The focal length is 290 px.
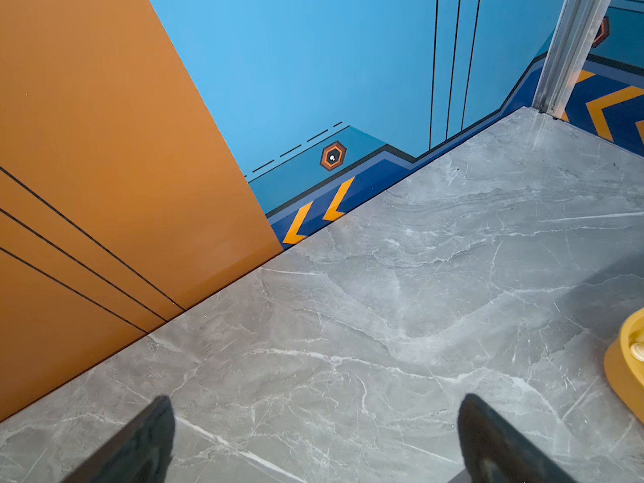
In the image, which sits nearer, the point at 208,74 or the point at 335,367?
the point at 208,74

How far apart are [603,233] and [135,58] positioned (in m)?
0.597

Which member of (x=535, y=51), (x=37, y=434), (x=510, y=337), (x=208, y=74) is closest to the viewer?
(x=208, y=74)

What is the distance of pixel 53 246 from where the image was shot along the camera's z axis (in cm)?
35.4

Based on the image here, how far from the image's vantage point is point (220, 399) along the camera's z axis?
40.2 cm

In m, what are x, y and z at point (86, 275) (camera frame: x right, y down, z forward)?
(-0.321, 0.044, 0.396)

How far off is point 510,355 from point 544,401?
50 mm

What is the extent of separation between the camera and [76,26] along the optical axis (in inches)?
9.86

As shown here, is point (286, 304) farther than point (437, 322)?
Yes

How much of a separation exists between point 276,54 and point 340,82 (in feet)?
0.316

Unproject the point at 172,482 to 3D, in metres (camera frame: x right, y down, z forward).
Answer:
(-0.183, 0.277, 0.357)

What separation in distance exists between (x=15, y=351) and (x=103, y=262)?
19.2cm

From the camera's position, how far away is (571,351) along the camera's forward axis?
340 mm

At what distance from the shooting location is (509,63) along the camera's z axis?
51.7 centimetres

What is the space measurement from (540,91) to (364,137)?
39.8cm

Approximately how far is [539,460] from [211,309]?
0.486 meters

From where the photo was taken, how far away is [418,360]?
0.372 m

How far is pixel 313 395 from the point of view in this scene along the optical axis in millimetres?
377

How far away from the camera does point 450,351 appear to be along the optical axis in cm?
36.9

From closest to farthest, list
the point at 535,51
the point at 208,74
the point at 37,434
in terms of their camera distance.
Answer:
the point at 208,74 < the point at 37,434 < the point at 535,51

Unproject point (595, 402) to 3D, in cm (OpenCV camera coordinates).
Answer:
(28.4, 15.6, 31.0)

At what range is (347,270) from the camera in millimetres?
470

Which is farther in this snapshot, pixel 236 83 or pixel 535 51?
pixel 535 51
